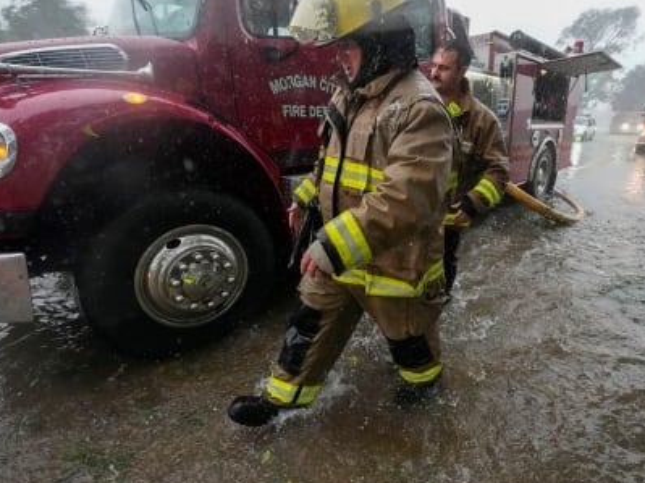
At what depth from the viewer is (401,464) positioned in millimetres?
1809

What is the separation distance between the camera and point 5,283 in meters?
2.06

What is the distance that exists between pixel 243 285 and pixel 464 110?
1825 millimetres

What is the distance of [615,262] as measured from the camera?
13.0 feet

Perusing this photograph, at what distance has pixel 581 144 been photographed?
68.5ft

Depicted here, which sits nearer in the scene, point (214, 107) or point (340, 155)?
point (340, 155)

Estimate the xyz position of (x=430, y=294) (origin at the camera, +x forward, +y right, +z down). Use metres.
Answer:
(1.85, 0.48, 0.23)

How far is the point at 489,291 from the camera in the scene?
3.42 metres

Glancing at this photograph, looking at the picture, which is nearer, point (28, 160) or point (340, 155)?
point (340, 155)

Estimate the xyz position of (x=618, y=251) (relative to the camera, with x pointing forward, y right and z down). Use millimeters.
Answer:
(4301, 3236, 105)

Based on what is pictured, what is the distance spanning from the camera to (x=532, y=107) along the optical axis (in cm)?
563

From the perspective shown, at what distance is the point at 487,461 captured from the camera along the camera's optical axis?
1.78 meters

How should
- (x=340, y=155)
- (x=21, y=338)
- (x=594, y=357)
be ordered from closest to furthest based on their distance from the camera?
1. (x=340, y=155)
2. (x=594, y=357)
3. (x=21, y=338)

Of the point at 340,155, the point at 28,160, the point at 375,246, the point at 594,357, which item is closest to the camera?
the point at 375,246

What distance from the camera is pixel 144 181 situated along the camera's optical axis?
2.45 meters

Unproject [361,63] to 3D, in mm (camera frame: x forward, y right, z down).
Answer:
(1660, 160, -682)

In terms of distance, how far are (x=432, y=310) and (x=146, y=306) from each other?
1.53 m

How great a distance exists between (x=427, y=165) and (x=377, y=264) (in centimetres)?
47

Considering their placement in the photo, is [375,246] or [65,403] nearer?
[375,246]

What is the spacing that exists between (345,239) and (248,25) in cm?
196

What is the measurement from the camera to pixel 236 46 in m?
2.74

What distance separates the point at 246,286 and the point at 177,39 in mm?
1525

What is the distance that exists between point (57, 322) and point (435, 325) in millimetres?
2589
